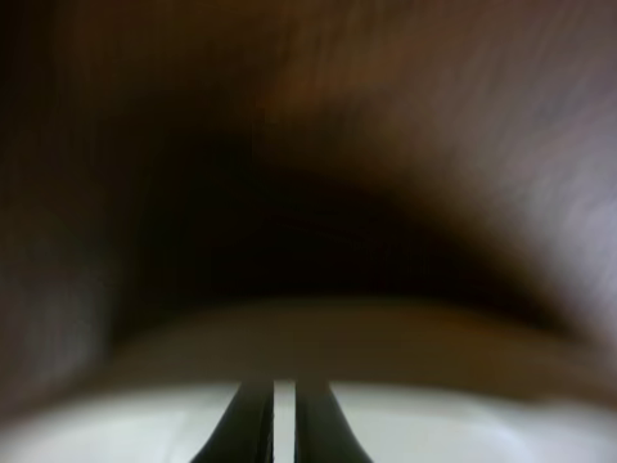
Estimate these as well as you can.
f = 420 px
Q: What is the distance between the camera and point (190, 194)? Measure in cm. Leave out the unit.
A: 9.4
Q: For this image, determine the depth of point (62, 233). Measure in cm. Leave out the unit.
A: 10.1
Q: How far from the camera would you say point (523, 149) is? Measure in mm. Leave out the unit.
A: 85
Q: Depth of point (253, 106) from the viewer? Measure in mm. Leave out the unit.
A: 86
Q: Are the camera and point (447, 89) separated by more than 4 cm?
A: Yes
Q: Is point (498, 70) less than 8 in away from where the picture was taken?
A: Yes
